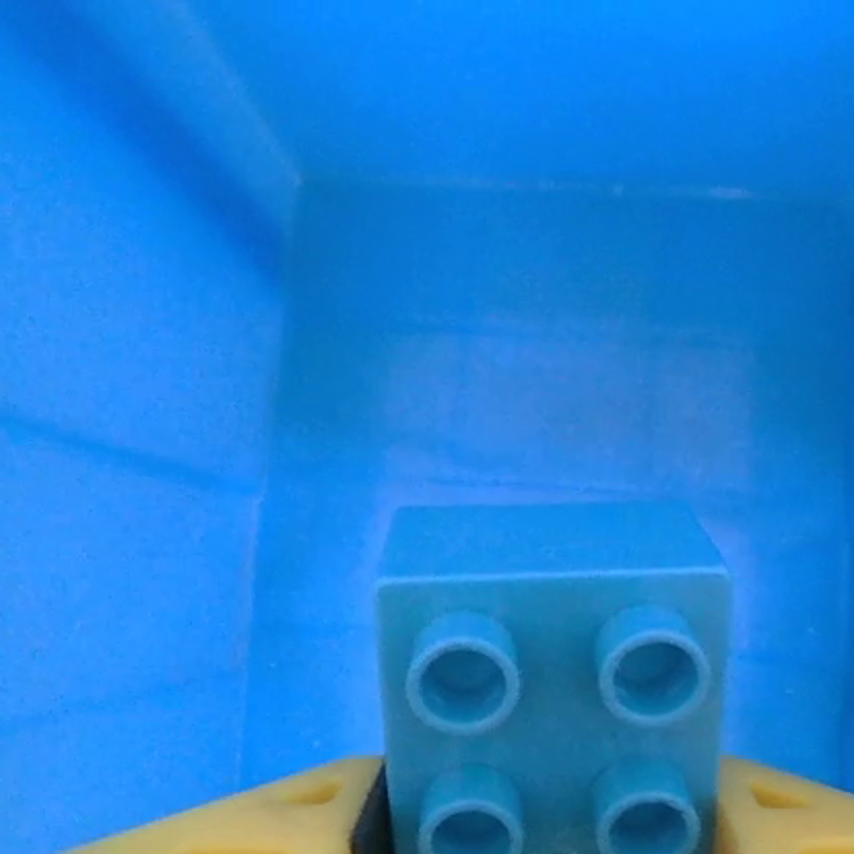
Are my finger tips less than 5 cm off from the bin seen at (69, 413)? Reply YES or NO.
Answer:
NO
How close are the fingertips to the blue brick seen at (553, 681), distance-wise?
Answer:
1.1 in from the fingertips.
